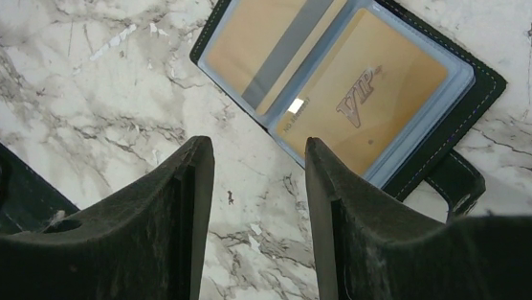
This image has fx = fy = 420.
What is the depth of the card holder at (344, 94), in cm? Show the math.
Actual size ≈ 9.9 cm
Opposite edges: (298, 161), (404, 10)
Size in pixels = √((404 - 298)² + (161 - 10)²) = 184 px
Distance = focal length × actual size / size in pixels = 420 × 9.9 / 184 = 22.6 cm
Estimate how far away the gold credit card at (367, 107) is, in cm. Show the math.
Actual size ≈ 5.4 cm
Opposite edges: (316, 69), (399, 131)
Size in pixels = √((399 - 316)² + (131 - 69)²) = 104 px
Distance = focal length × actual size / size in pixels = 420 × 5.4 / 104 = 21.8 cm
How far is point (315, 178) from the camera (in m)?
0.113
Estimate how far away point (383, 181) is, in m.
0.214
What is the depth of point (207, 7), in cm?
27.2
